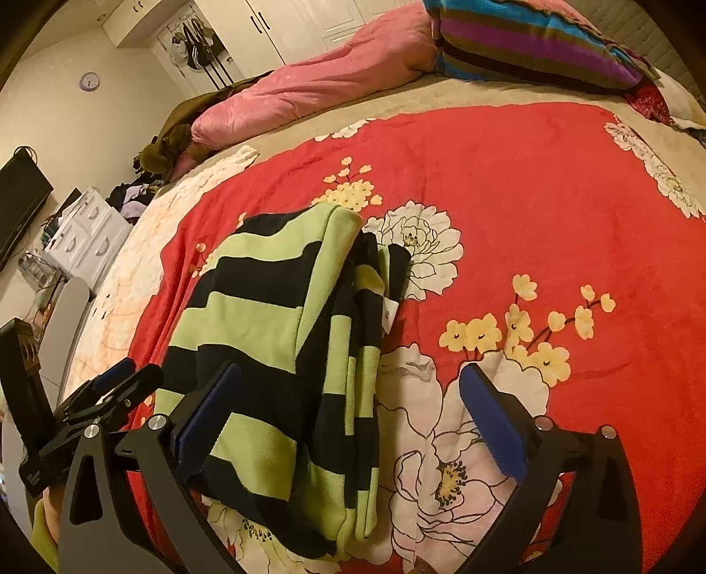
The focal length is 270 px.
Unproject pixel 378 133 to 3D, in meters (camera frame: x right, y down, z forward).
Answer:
(0.043, -0.243, 0.367)

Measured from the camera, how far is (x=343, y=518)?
9.9 centimetres

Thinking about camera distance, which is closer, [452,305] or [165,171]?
[452,305]

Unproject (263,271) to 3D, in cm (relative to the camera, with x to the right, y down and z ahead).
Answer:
(-6.4, -1.4, 19.2)

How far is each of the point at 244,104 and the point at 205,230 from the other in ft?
1.88

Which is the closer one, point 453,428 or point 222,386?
point 222,386

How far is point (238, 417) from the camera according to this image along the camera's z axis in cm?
12.4

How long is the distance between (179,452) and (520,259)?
23.7cm

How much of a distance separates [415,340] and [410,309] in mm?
26

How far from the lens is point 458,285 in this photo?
0.637 feet

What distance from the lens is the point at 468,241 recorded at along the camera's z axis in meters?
0.21

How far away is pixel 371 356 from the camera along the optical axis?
146 mm

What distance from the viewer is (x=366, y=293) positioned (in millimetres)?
171

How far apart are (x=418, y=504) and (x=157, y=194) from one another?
135.6 centimetres

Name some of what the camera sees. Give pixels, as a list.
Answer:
- TV (16, 198)

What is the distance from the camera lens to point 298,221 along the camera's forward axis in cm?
20.1

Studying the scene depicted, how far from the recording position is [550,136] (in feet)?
0.80

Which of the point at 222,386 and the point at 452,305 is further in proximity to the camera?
the point at 452,305
